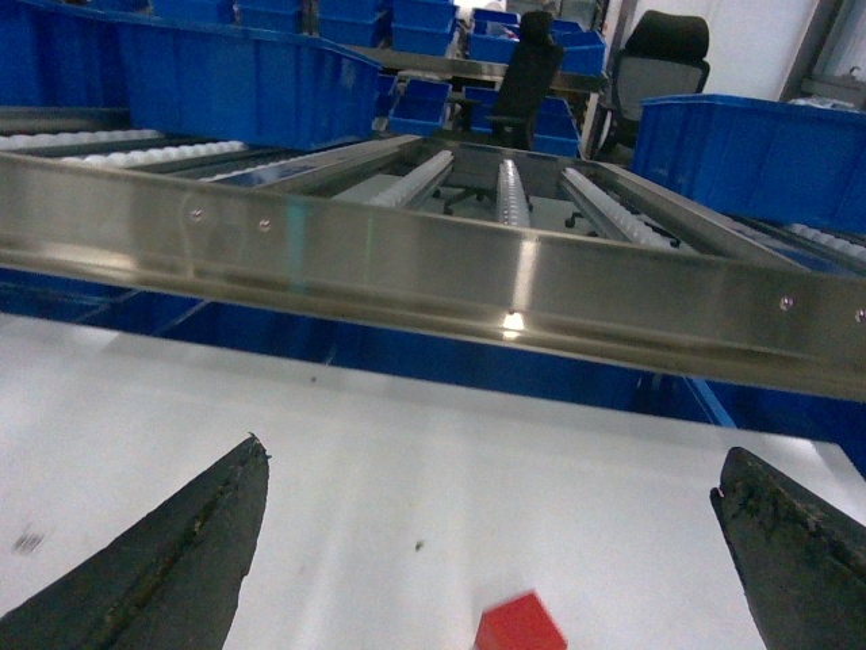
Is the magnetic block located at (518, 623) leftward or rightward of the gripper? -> Going by the photo, right.
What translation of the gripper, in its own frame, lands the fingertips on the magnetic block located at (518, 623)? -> It's 1.2 inches to the right, 8.5 inches down and 4.0 inches forward.
